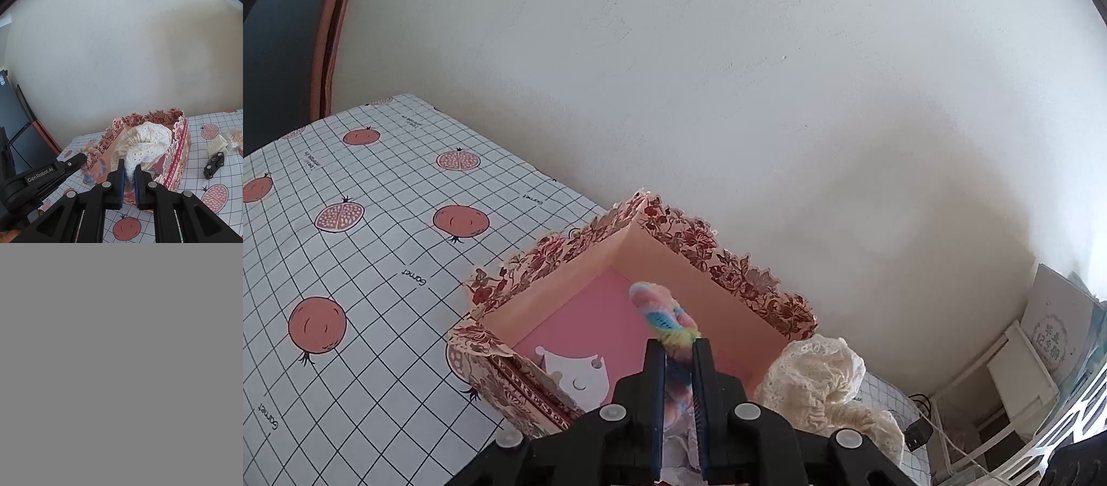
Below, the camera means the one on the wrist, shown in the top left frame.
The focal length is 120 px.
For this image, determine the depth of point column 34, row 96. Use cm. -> 71.4 cm
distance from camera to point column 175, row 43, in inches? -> 12.2 in
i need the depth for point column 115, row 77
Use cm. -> 42.2 cm
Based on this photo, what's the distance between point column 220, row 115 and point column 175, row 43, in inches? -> 12.0 in
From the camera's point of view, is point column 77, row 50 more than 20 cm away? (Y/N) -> Y
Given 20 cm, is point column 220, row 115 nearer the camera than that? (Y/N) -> N
